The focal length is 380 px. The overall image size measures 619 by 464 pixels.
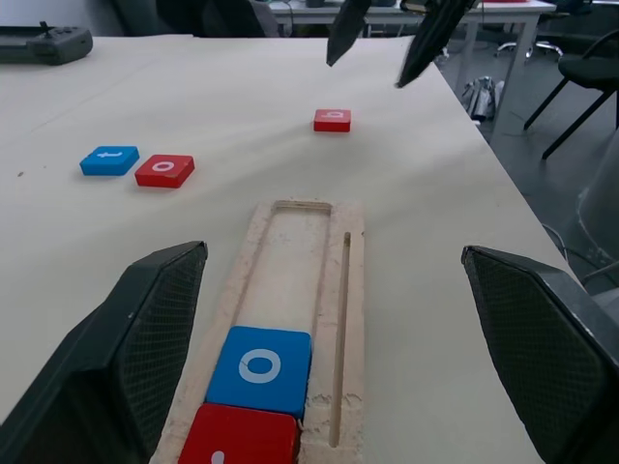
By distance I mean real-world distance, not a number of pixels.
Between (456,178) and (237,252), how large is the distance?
15.2 cm

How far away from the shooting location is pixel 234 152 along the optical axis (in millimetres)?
282

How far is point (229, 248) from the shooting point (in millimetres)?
190

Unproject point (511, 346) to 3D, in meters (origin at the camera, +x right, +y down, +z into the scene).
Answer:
(0.042, 0.024, 0.080)

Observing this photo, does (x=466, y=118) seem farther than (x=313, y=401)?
Yes

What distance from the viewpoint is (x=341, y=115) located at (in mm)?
318

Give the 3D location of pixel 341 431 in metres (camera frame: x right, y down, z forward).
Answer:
(0.010, 0.058, 0.111)

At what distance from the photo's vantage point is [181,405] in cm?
11.8

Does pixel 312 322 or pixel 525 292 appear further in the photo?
pixel 312 322

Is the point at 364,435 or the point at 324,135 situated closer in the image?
the point at 364,435

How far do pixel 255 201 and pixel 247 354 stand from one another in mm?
116

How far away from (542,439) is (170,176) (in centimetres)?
22.6

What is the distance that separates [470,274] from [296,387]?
0.062 meters

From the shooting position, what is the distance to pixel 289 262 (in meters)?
0.175

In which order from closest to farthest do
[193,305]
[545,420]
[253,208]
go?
[545,420] < [193,305] < [253,208]

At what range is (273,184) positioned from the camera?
242mm

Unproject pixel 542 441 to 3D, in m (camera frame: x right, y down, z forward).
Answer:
(0.043, 0.038, 0.069)

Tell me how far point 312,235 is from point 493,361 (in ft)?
0.375

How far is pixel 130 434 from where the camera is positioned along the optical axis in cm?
6.2

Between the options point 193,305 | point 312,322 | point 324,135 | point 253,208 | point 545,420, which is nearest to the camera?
point 545,420

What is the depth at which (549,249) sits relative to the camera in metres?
0.192

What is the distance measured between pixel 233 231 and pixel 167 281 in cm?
12.9

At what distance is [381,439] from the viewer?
117 mm
